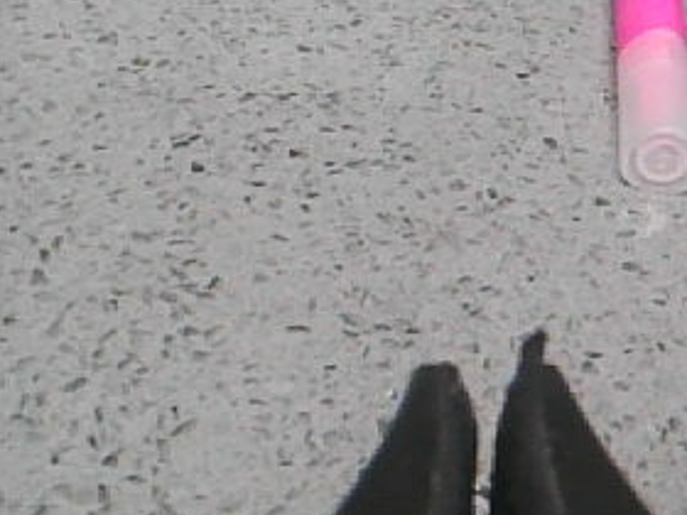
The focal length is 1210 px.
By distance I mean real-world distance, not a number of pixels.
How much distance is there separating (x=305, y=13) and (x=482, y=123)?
0.049 metres

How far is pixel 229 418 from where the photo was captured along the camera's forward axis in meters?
0.174

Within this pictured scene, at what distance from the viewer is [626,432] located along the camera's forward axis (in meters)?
0.179

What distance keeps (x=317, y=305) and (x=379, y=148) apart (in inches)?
1.65

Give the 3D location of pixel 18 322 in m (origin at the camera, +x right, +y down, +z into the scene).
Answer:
(-0.046, 0.009, 0.183)

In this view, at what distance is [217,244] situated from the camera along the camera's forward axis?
0.199 metres

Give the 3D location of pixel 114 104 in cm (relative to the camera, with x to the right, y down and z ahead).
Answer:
(-4.1, -2.8, 22.3)

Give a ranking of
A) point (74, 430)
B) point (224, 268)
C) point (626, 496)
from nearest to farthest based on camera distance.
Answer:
1. point (626, 496)
2. point (74, 430)
3. point (224, 268)

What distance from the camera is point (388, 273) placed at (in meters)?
0.198

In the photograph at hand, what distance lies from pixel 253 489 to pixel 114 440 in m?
0.020

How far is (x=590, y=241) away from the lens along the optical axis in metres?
0.209

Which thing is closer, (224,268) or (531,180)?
(224,268)

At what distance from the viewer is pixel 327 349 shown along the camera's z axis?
0.606 ft

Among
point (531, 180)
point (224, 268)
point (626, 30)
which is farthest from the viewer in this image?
point (626, 30)

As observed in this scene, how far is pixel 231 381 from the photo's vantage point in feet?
0.587

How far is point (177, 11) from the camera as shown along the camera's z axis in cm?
24.8

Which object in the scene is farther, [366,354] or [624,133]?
[624,133]

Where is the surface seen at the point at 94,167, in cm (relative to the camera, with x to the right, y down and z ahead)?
(-4.1, -1.5, 21.0)

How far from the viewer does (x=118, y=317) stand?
0.610ft

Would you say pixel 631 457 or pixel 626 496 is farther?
pixel 631 457

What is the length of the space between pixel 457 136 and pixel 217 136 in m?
0.045

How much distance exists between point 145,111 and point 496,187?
6.5cm
